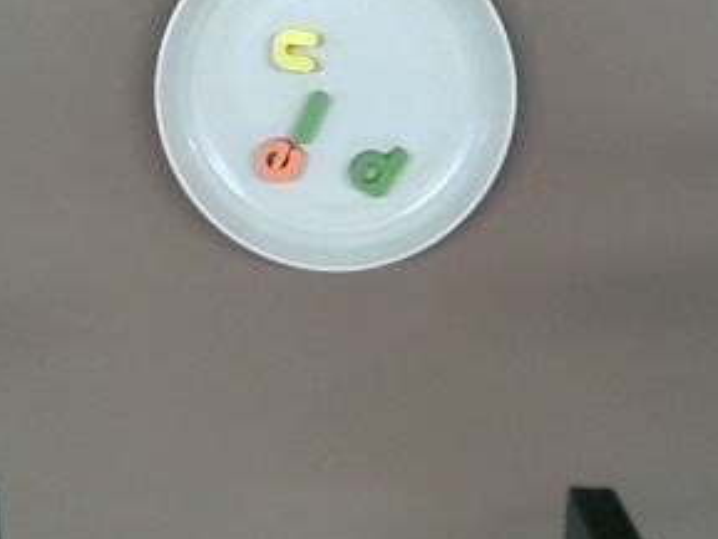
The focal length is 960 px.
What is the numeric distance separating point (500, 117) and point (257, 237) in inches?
6.06

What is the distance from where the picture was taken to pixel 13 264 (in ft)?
1.897

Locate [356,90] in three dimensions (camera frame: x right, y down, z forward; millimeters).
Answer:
(-1, -102, 540)

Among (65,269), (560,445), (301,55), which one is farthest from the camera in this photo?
(560,445)

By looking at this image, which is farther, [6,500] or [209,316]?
[6,500]

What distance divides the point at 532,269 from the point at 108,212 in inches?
10.01

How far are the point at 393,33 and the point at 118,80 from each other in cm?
16.0

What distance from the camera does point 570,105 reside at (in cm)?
54.6

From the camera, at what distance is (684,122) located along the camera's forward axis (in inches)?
21.64

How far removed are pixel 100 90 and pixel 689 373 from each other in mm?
393

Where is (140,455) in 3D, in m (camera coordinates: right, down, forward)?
(-0.137, 0.116, 0.620)

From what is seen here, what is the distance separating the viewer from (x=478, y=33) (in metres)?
0.518

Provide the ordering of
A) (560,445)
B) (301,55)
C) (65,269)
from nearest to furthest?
1. (301,55)
2. (65,269)
3. (560,445)

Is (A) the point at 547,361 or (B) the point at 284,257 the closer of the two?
(B) the point at 284,257

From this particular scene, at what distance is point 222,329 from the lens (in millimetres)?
592

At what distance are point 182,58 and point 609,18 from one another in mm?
240

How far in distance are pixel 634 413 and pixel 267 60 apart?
0.313 m

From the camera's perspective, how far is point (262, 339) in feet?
1.948

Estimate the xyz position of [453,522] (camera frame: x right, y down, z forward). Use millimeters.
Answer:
(60, 160, 636)

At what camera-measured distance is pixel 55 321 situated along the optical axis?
59.0 centimetres

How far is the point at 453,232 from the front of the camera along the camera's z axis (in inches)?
22.47

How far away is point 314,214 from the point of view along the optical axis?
561 mm

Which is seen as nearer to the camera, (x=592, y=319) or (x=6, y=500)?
(x=592, y=319)
